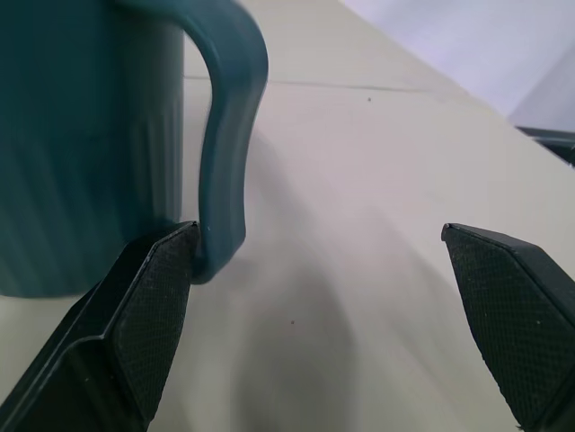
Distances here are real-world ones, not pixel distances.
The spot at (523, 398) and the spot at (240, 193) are 7.5 cm apart.
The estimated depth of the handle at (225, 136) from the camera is 7.8 cm.
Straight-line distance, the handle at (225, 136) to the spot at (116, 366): 4.9 cm.
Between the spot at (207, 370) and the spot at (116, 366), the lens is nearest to the spot at (116, 366).
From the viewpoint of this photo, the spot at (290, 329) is 11.5 cm away.
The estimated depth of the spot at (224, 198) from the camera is 8.7 cm.
